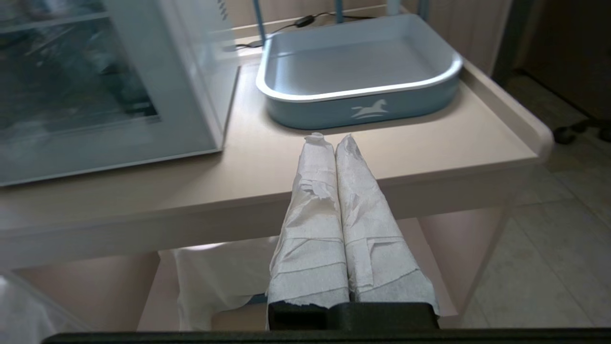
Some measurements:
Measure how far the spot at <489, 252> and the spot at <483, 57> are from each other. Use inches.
29.5 in

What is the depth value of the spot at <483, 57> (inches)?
40.5 in

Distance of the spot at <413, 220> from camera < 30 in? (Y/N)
N

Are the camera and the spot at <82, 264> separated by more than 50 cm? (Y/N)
Y

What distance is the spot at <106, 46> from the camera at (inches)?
14.4 in

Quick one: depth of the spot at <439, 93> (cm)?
47.9 cm

